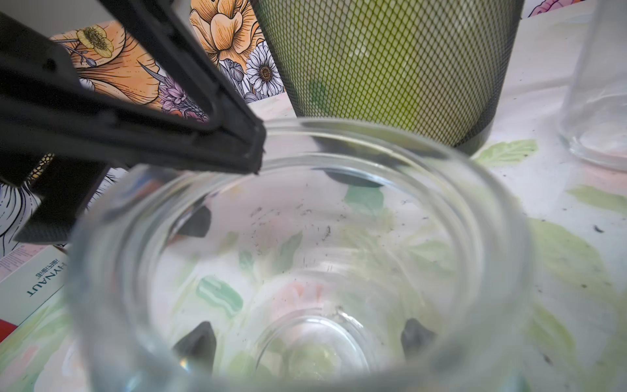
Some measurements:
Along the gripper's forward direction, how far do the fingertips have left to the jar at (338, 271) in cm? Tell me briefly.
4.8 centimetres along the approach axis.
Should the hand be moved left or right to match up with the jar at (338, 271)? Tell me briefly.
Pretty sure it's right.
